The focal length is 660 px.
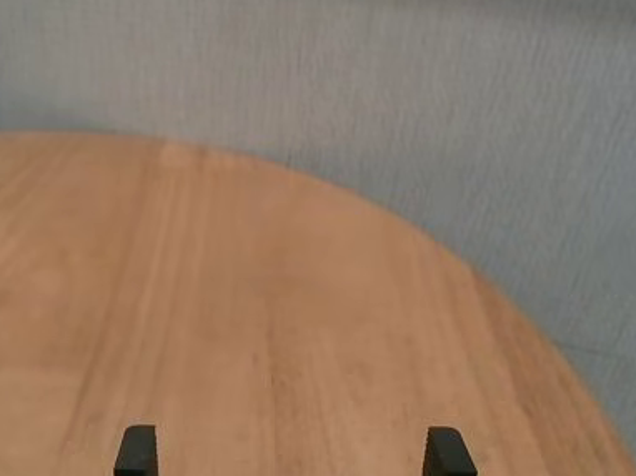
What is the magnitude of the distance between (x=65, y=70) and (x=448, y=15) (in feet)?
0.892

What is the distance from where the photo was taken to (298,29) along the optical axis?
42.5 centimetres

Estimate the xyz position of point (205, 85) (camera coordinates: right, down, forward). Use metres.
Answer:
(-0.079, -0.106, 0.459)

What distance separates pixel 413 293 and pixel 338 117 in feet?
0.493

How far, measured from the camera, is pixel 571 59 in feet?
1.321

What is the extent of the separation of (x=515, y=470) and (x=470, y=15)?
25.9 cm

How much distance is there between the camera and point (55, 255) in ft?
1.174

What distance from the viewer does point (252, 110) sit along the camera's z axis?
46.2 centimetres

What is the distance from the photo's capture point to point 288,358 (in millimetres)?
307

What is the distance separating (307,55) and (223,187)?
3.96 inches

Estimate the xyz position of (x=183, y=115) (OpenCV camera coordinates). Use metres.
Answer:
(-0.098, -0.089, 0.475)

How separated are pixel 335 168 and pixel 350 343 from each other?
0.182m

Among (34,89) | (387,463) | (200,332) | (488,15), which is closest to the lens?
(387,463)

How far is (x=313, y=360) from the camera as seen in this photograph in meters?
0.308

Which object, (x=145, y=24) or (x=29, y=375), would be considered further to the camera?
(x=145, y=24)

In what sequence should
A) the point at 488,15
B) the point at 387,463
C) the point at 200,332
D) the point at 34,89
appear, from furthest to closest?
the point at 34,89
the point at 488,15
the point at 200,332
the point at 387,463

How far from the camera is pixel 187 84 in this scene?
0.461 m

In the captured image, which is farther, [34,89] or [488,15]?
[34,89]

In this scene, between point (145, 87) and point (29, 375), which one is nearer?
point (29, 375)

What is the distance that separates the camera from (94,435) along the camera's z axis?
0.851 feet

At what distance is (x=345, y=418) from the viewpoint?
0.921ft

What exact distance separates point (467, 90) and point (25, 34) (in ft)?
1.024

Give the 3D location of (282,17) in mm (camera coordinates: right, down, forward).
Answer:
(-24, -140, 423)
